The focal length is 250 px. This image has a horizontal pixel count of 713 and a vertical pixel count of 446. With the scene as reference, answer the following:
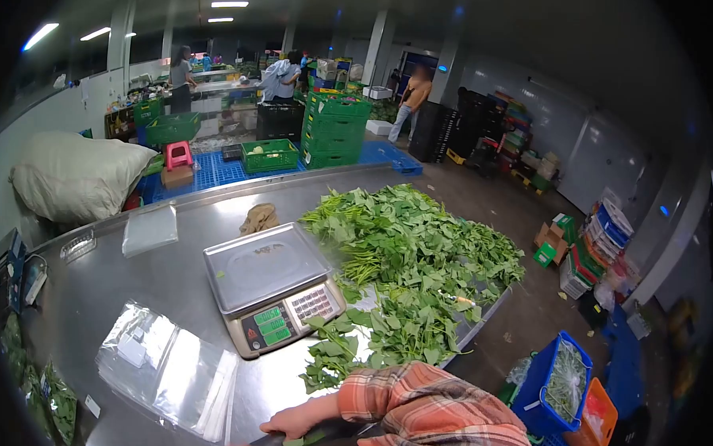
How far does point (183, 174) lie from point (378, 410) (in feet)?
8.301

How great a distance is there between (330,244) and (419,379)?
0.622 m

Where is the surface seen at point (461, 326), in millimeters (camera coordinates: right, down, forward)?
(370, 365, 751)

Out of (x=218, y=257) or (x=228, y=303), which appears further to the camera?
(x=218, y=257)

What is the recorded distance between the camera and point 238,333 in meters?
0.516

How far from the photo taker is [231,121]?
11.592 ft

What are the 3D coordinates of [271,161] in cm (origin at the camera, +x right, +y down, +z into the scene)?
(-85.9, -61.6, 231.3)

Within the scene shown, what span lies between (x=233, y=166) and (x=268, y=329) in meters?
2.306

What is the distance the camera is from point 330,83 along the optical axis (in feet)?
17.950

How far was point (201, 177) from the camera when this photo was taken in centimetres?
209.9

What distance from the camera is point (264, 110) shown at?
9.156 ft

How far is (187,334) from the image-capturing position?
48.3 cm

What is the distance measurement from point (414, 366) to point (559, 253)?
3.045m

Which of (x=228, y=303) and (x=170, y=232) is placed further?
(x=170, y=232)

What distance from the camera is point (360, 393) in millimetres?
312

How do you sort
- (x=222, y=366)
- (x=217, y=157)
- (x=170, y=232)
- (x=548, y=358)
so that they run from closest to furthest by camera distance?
(x=222, y=366) → (x=170, y=232) → (x=548, y=358) → (x=217, y=157)

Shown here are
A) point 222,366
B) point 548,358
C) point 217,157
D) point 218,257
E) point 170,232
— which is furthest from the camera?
point 217,157

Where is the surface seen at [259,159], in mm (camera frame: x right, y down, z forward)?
(-969, -634, 2244)

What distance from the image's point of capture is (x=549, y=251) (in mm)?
2206

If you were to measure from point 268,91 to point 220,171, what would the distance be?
1.540 meters

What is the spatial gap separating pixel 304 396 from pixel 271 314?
0.233 m

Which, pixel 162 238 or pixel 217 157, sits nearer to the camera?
pixel 162 238

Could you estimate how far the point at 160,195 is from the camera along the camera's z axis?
67.03 inches
